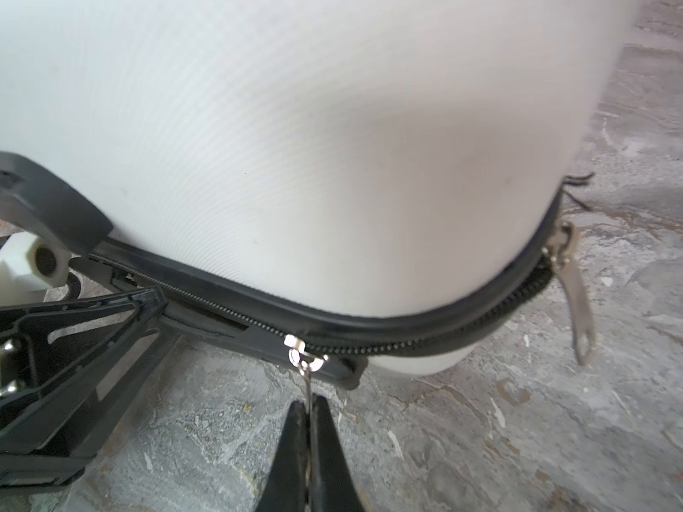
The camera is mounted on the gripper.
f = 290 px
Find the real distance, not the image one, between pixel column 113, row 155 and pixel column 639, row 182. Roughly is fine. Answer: I get 30 centimetres.
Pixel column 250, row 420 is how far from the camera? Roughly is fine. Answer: About 18 centimetres.
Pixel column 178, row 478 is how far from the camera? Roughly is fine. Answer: The depth is 17 centimetres.
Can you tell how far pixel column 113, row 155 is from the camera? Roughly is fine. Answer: 6 centimetres from the camera.
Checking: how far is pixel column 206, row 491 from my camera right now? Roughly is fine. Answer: Somewhere near 16 centimetres.
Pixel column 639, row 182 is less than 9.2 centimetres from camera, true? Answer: no
